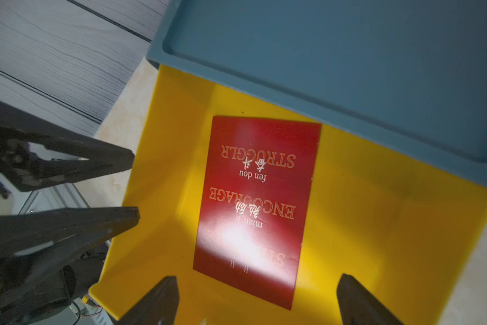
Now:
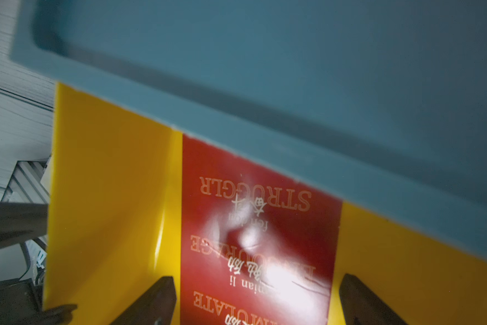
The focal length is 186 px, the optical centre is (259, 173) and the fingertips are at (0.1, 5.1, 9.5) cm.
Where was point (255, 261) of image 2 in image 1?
[255, 204]
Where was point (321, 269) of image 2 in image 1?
[299, 207]
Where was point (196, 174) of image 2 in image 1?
[219, 144]
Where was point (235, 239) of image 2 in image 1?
[242, 188]
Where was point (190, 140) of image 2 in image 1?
[218, 119]
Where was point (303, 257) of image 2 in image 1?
[288, 199]
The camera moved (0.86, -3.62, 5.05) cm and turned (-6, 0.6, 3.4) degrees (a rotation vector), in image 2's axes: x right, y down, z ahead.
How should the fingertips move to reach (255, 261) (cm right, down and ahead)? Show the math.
In image 1: (255, 204)
Lens distortion: small
Without the rotation = (255, 204) rotated by (6, -0.6, -3.4) degrees = (254, 185)
Parallax in y = 185 - 261 = -76 px
Pixels from centre = 185 - 173 = 12 px
Depth = (focal length × move down - pixels from centre × move ahead) / parallax = (186 × (-3.62) - 12 × 5.05) / (-76) = (-673.32 - 60.6) / (-76) = -733.92 / (-76) = 9.7 cm
Right of the camera ≈ -0.2 cm
Down from the camera ≈ 4.3 cm
From the fingertips = (right, down, depth) - fingertips = (-0.2, 4.3, 9.7) - (0.1, 5.1, 9.5) = (-0.3, -0.8, 0.2) cm
If I closed now, would that point be between the fingertips? yes
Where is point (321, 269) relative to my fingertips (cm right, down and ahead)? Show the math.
In image 1: (299, 207)
Lens distortion: small
Without the rotation = (299, 207) rotated by (6, -0.6, -3.4) degrees = (298, 185)
Parallax in y = 185 - 269 = -84 px
Pixels from centre = 185 - 173 = 12 px
Depth = (focal length × move down - pixels from centre × move ahead) / parallax = (186 × (-3.62) - 12 × 5.05) / (-84) = (-673.32 - 60.6) / (-84) = -733.92 / (-84) = 8.7 cm
Right of the camera ≈ 2.9 cm
Down from the camera ≈ 4.2 cm
From the fingertips = (right, down, depth) - fingertips = (2.9, 4.2, 8.7) - (0.1, 5.1, 9.5) = (2.8, -0.9, -0.8) cm
If I closed now, would that point be between the fingertips? maybe
